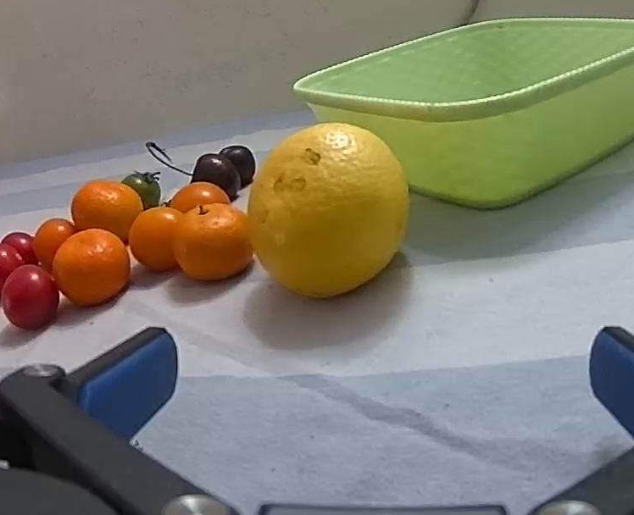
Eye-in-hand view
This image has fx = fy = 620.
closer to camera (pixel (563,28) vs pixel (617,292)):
Pixel (617,292).
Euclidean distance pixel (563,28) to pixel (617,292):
23.3 cm.
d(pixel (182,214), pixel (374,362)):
13.4 cm.
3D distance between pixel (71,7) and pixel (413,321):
51.4 cm.
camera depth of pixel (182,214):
29.5 cm.
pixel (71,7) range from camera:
55.8 cm.
